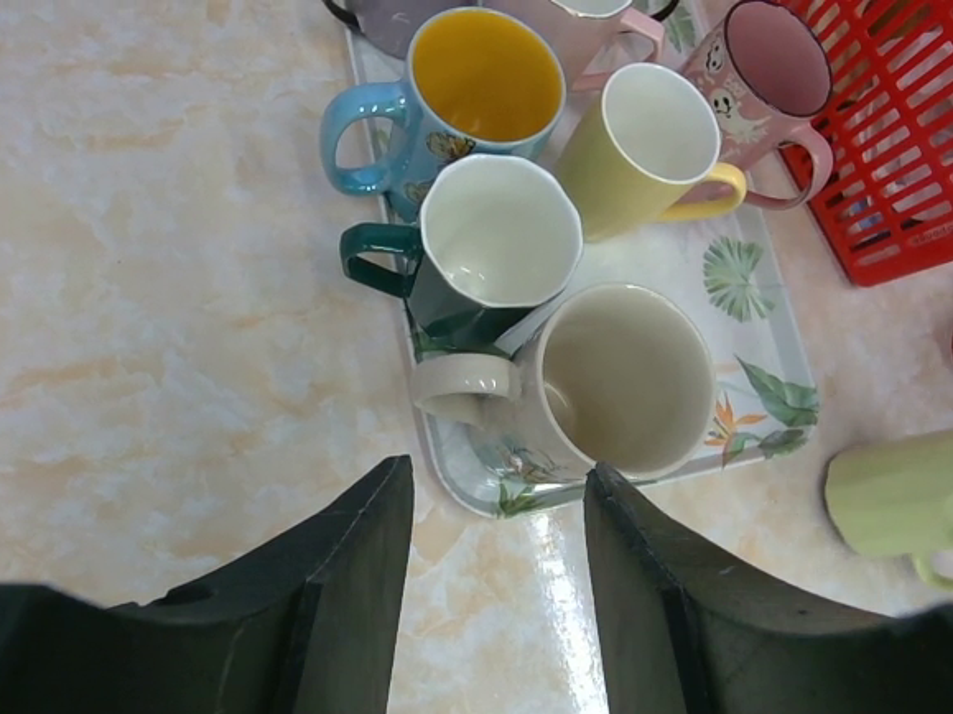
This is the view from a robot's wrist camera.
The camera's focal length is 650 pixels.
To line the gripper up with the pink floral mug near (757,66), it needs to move 16 centimetres to the right.
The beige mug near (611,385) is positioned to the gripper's right.
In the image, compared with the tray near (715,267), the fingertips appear lower.
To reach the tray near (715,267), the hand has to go right.
